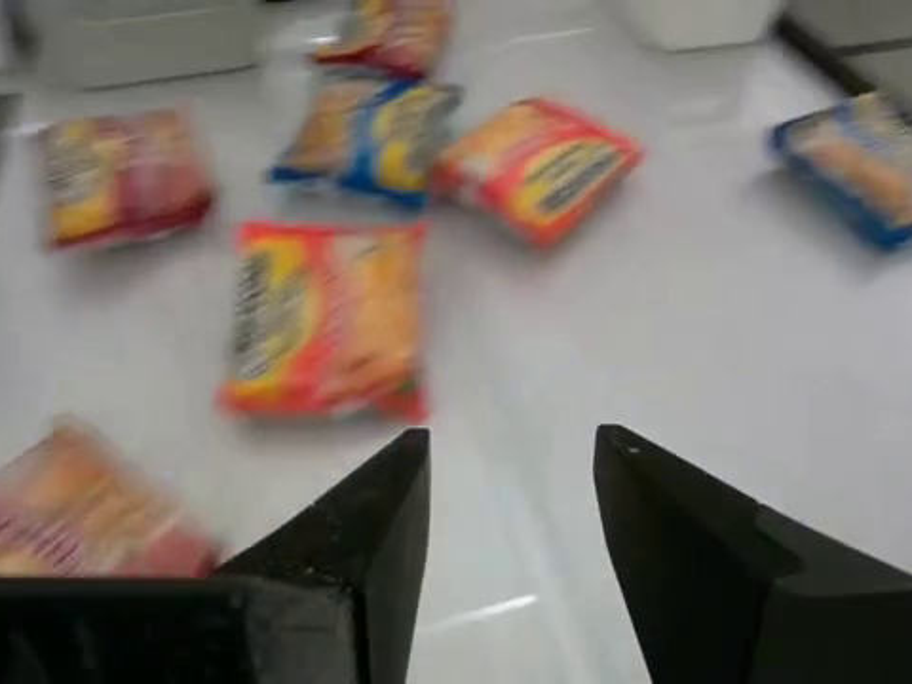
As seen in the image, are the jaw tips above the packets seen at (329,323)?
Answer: No
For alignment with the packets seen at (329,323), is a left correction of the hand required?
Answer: Yes
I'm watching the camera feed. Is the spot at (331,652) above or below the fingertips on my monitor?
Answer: Below
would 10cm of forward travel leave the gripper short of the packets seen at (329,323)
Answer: Yes
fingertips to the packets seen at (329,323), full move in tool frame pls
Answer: 8.1cm left, then 5.8cm down, then 24.1cm forward
